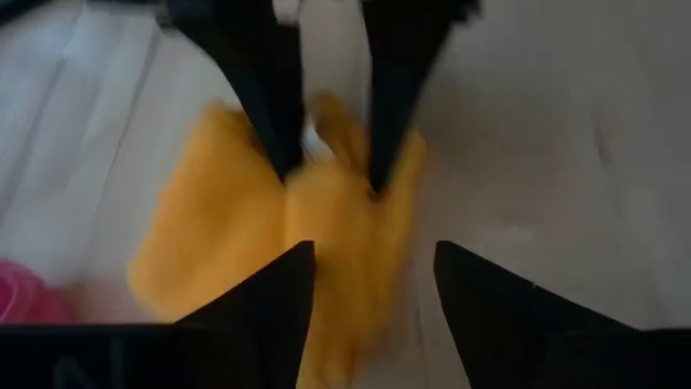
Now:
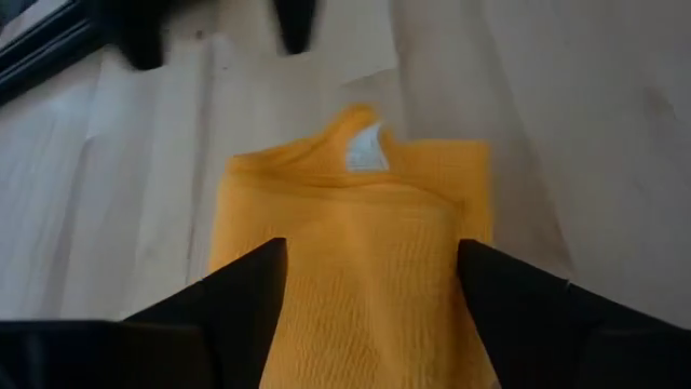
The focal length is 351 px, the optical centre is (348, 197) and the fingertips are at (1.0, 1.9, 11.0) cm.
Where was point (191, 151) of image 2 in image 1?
[135, 81]
